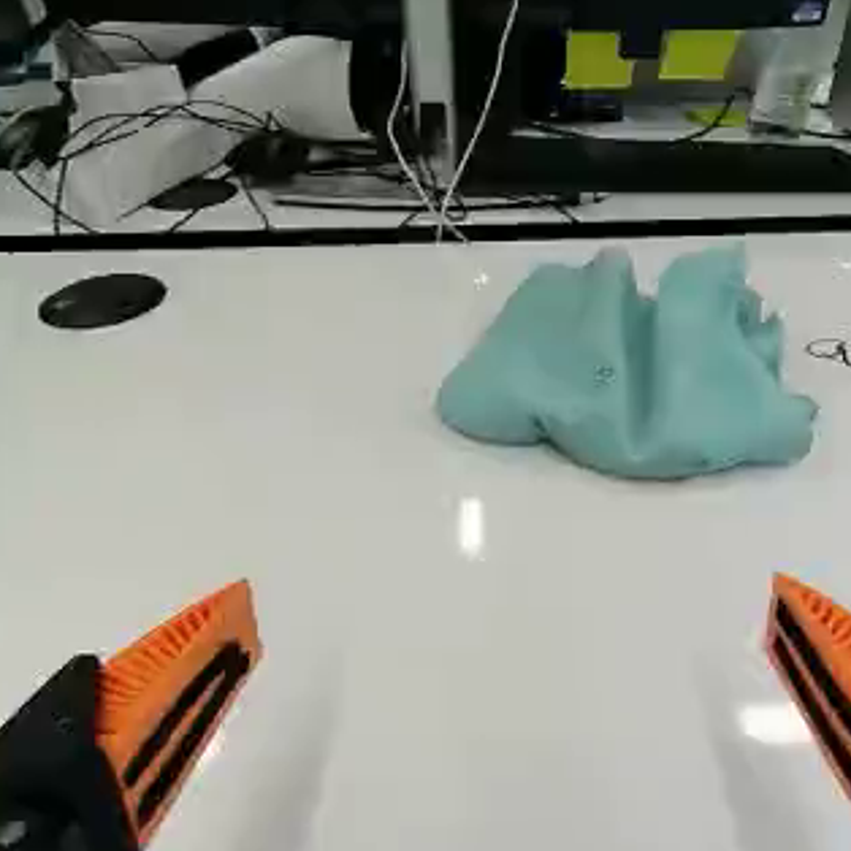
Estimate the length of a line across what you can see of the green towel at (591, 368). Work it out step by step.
Physical size ≈ 21.4 cm
Opposite edges: (446, 378), (782, 356)
Size in pixels = √((782 − 446)² + (378 − 356)²) = 337 px
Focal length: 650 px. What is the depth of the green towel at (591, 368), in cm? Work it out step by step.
Depth = focal length × physical size ÷ size in pixels = 650 × 21.4 ÷ 337 = 41.3 cm
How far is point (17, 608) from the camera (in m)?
0.274
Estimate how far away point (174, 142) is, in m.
0.617
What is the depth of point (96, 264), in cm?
52.0
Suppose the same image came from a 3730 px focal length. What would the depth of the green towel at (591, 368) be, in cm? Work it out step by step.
Depth = focal length × physical size ÷ size in pixels = 3730 × 21.4 ÷ 337 = 236.9 cm
